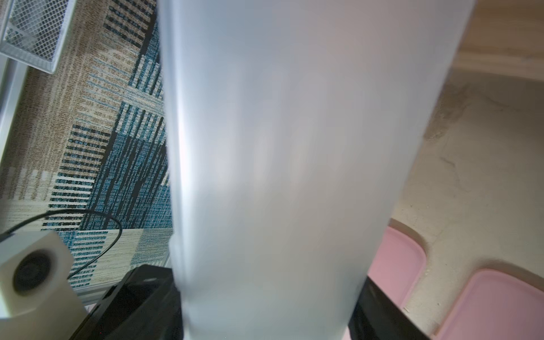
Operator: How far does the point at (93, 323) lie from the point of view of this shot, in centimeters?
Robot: about 11 centimeters
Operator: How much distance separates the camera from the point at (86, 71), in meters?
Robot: about 0.36 meters
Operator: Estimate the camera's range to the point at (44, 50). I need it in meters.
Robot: about 0.30 meters
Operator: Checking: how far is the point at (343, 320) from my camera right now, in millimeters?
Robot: about 78 millimeters
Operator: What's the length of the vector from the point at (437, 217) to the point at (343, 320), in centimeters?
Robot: about 25 centimeters
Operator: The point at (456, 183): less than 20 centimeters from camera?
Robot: no
